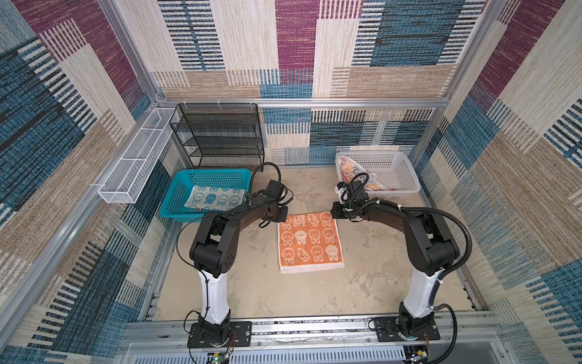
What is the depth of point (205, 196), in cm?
109.0
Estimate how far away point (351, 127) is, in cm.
109.9
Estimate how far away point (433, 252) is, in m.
0.516
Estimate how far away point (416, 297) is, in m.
0.613
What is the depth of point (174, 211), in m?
1.004
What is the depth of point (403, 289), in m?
0.833
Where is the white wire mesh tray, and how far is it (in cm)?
(146, 146), 83.0 cm
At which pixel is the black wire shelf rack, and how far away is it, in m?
(213, 136), 1.115 m
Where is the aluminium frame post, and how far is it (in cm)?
(417, 158), 120.3 cm
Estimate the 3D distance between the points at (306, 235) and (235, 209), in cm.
42.5
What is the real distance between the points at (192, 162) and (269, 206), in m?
0.679
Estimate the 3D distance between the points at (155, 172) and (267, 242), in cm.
54.6
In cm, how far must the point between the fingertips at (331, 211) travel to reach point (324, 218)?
4.2
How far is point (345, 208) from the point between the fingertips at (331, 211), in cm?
13.7
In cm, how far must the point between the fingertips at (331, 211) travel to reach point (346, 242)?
14.2
